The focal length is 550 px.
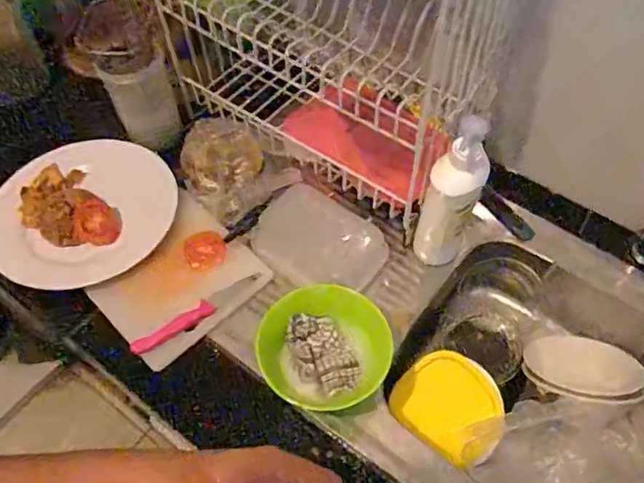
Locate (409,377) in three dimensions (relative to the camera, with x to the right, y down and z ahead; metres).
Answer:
(0.118, 0.182, 0.738)

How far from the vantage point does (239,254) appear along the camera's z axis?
0.778 metres

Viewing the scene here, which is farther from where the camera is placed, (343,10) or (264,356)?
(343,10)

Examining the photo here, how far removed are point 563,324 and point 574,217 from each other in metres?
0.166

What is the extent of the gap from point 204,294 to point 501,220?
429 mm

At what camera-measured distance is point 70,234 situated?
0.788 metres

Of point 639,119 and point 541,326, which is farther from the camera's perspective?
point 541,326

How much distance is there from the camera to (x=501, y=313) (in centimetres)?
83.7

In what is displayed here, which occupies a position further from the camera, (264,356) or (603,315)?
(603,315)

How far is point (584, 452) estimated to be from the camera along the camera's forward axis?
71.7 cm

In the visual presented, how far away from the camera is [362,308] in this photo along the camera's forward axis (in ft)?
2.199

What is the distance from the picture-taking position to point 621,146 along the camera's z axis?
2.456 ft

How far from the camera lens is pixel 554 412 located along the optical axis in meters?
0.686

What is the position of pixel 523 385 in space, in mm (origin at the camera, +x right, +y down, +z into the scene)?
(283, 201, 762)

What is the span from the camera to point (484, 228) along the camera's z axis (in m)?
0.803

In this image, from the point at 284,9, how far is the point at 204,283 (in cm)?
39.9

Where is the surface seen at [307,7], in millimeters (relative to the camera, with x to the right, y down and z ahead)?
(-20, -327, 773)

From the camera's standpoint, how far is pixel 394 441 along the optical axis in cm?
65.2

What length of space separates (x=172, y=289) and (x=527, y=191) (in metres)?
0.505

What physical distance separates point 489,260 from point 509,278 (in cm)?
4.3

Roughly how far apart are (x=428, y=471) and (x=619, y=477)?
28.4 centimetres
